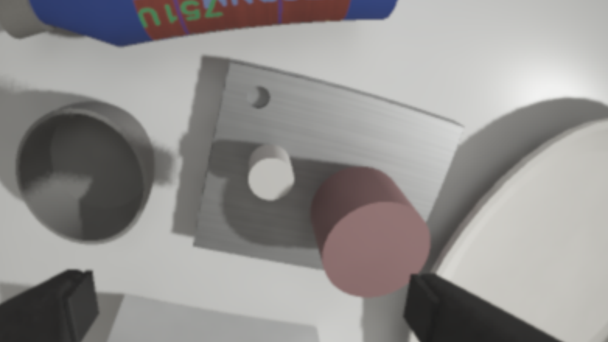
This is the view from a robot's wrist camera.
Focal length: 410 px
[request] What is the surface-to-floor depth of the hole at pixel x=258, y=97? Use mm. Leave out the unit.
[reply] 4
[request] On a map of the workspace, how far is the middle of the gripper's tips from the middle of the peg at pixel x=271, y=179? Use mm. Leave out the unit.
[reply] 17
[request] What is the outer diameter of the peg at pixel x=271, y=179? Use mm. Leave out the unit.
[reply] 17
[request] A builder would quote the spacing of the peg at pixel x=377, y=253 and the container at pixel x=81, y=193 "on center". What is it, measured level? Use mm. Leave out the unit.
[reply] 115
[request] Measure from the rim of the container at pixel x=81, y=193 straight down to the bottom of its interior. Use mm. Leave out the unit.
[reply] 25
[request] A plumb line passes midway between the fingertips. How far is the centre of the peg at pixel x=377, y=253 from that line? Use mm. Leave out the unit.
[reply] 47
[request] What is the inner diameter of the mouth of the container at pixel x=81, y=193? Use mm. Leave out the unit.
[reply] 54
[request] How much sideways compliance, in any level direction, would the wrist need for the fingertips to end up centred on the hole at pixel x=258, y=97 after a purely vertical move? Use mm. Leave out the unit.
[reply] 42
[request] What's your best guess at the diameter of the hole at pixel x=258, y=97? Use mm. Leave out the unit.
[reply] 9
